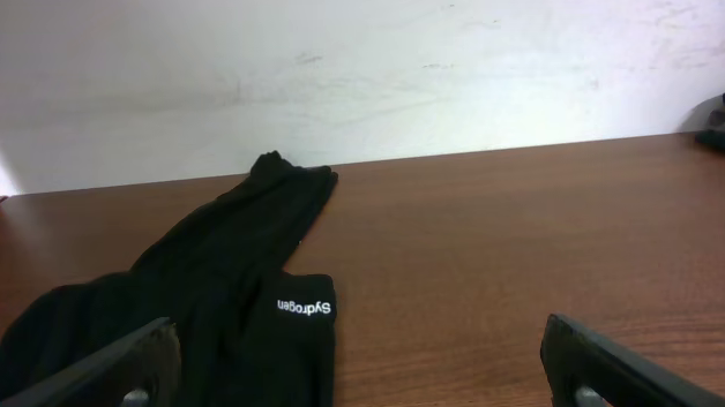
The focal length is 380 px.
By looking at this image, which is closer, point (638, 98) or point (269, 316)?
point (269, 316)

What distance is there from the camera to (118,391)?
73mm

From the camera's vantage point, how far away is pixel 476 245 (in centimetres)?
41.4

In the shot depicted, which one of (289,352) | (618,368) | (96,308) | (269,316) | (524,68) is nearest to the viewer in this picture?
(618,368)

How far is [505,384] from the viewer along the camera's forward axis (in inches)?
10.52

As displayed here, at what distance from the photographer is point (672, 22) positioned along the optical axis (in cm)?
55.6

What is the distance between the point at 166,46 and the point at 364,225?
0.38 meters

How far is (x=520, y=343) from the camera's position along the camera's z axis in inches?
11.71

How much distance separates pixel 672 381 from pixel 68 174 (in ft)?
2.52

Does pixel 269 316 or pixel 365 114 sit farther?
pixel 365 114

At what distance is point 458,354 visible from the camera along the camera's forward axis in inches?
11.49

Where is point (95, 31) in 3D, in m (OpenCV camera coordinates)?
(-0.367, -0.236, 0.510)

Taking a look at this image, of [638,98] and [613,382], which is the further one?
[638,98]

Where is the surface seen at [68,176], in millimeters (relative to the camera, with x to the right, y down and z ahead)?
(-483, -44, 611)

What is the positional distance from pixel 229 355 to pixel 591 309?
30.2cm

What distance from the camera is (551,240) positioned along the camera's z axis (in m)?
0.41

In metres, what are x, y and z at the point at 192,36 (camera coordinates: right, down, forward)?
(-0.239, -0.235, 0.522)

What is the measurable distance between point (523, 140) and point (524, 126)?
0.03m

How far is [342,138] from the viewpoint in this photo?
2.008 feet

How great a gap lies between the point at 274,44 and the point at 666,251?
0.54m

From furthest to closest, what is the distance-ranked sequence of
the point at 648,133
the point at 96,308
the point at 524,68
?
the point at 648,133, the point at 524,68, the point at 96,308

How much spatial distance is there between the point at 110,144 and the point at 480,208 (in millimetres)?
571

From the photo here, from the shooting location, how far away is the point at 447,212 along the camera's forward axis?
18.75 inches
